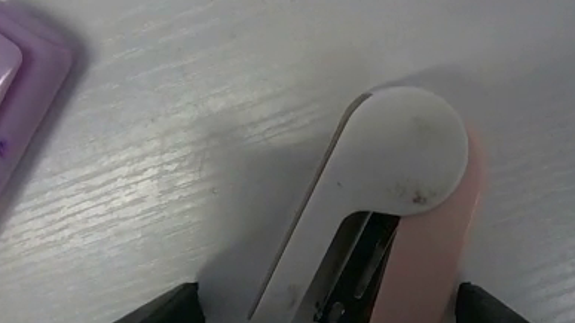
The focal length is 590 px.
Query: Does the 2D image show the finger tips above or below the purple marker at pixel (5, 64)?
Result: below
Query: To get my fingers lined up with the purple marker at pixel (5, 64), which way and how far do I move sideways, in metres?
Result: left: 0.069 metres
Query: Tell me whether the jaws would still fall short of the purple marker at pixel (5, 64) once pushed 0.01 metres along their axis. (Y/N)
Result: Y
